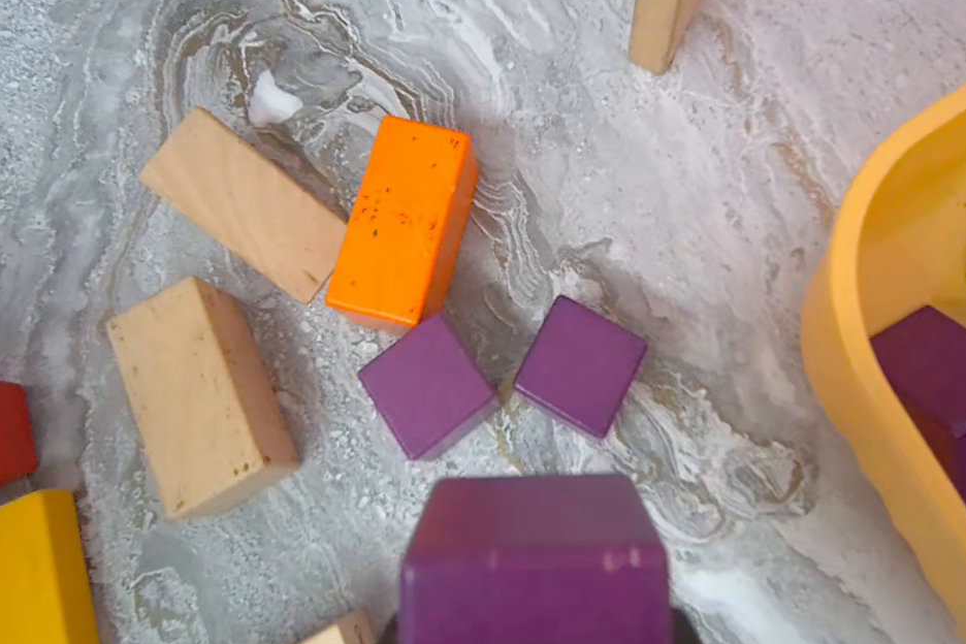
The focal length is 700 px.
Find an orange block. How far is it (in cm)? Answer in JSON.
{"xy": [414, 203], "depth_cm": 21.2}
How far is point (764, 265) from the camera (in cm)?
23.1
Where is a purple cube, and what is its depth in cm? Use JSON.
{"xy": [538, 608], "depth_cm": 7.4}
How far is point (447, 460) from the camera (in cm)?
22.1
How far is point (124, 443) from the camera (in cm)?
22.6
